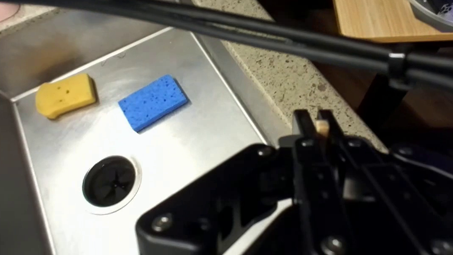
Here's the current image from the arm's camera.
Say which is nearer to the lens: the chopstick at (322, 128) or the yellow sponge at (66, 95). The chopstick, it seems.
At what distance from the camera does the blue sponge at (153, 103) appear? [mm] Approximately 583mm.
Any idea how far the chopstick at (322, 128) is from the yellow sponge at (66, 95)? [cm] approx 59.1cm
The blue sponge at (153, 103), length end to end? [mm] Around 113mm, longest side.
